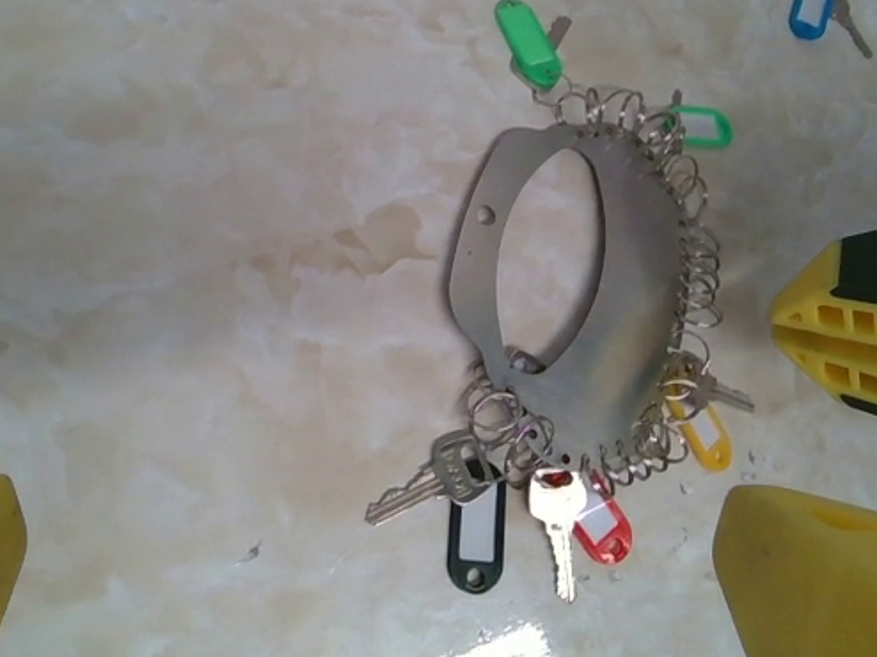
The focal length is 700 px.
Operator: You're trying to reach the black tag at <474, 542>. Move left or right? Format: JSON
Robot: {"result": "right"}
Operator: You're trying to reach the red tag at <602, 530>. Move left or right? Format: JSON
Robot: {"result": "right"}
Operator: How far does the hand need to go straight ahead to be even with the black tag at <474, 542> (millimeters)? No need to be exact. Format: JSON
Robot: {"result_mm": 122}
